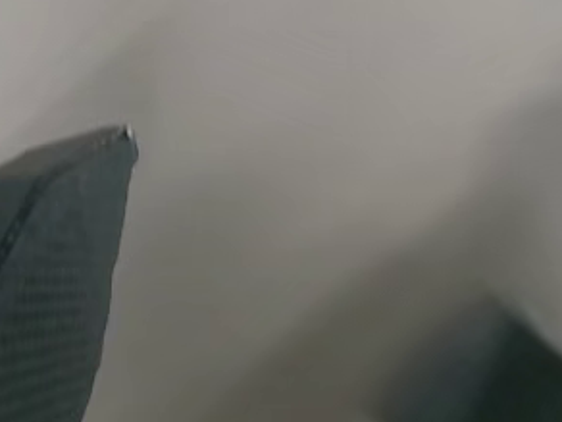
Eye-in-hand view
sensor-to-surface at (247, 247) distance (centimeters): 11.3
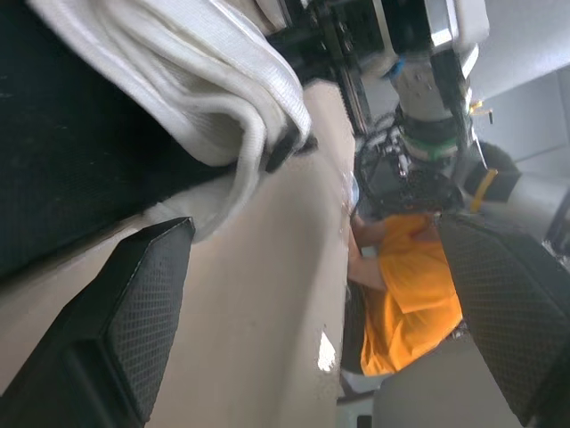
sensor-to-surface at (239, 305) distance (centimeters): 17.1
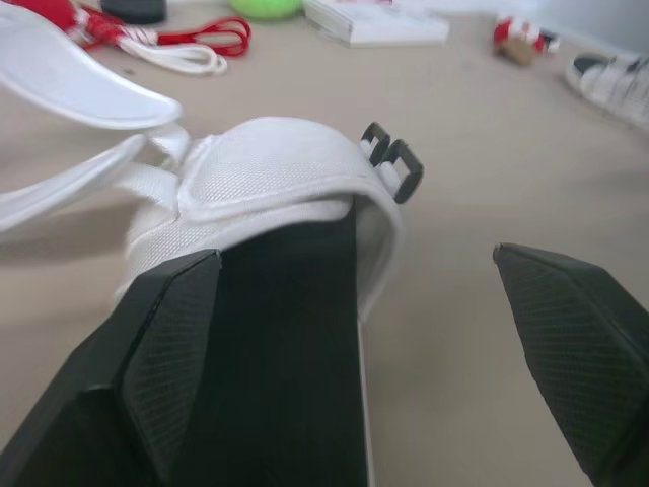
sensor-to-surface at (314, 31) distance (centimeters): 51.6
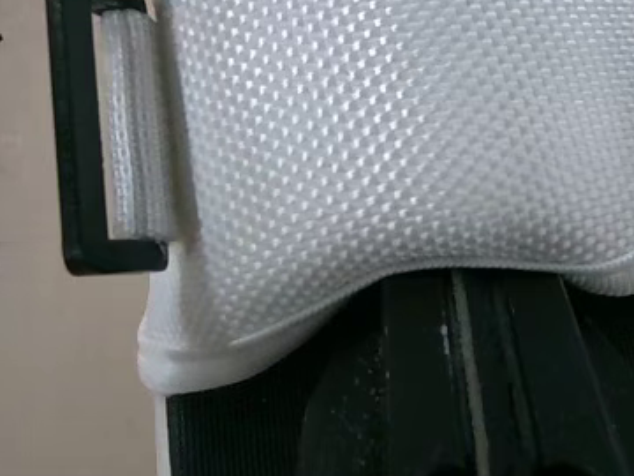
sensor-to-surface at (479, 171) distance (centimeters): 6.5
